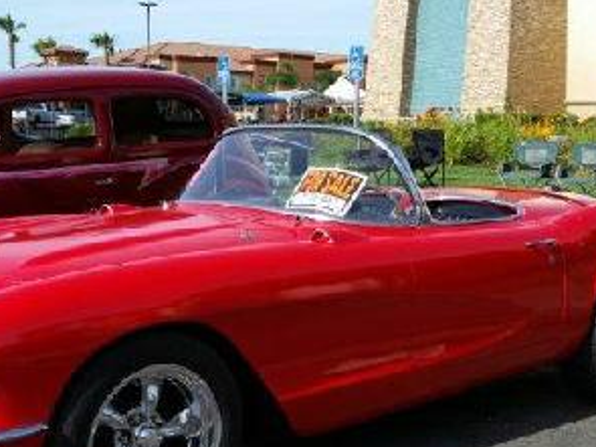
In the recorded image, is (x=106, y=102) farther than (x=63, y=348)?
Yes

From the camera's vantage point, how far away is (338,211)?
4314mm

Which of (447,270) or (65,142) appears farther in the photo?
(65,142)

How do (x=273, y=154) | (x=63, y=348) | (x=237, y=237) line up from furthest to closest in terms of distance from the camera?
1. (x=273, y=154)
2. (x=237, y=237)
3. (x=63, y=348)

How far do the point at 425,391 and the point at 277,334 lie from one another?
81 centimetres

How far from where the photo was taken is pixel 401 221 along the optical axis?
437cm

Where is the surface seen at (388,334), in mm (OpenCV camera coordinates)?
(337, 412, 4053)

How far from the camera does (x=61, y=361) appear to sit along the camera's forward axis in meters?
3.23

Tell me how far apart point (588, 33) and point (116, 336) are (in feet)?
104

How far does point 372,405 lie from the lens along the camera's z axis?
4056mm

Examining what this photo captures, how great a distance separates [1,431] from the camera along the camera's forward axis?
3.19 m

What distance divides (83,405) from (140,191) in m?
4.27

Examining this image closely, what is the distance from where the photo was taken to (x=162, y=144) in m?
7.73

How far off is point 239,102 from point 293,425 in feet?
154

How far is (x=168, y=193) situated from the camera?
299 inches

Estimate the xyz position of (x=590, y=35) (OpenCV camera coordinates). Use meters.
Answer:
(8.67, -5.55, 32.89)

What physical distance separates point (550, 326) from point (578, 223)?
1.74 ft

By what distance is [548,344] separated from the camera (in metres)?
4.76

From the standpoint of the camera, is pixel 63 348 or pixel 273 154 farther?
pixel 273 154

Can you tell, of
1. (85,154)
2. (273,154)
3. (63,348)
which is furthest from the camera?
(85,154)

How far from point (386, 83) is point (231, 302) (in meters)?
34.5

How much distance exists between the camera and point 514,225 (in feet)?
15.6

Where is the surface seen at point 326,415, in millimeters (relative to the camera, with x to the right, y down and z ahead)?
(101, 689, 3912)
